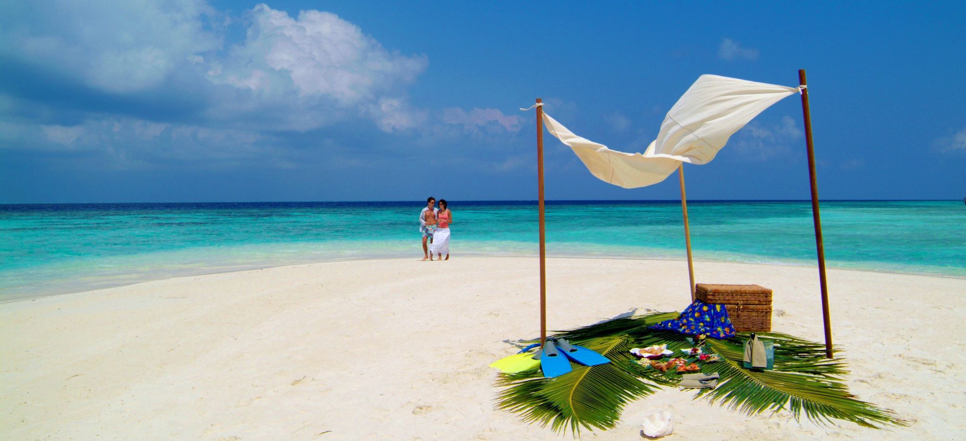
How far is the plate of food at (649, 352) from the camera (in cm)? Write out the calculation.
Endpoints: (629, 350), (673, 352)
Physical size: about 35.8 cm
Apparent size = sqrt((673 - 629)^2 + (352 - 350)^2) = 44 px
Focal length: about 510 px
Distance from the camera = focal length * physical size / apparent size = 510 * 35.8 / 44 = 415.0 cm
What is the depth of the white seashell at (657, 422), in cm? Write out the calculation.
Endpoints: (640, 424), (673, 424)
Physical size: about 18.5 cm
Apparent size = 673 - 640 = 33 px
Distance from the camera = focal length * physical size / apparent size = 510 * 18.5 / 33 = 285.9 cm
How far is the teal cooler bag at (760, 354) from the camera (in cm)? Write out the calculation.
Endpoints: (753, 333), (753, 369)
Physical size: about 26.9 cm
Apparent size = 369 - 333 = 36 px
Distance from the camera = focal length * physical size / apparent size = 510 * 26.9 / 36 = 381.1 cm
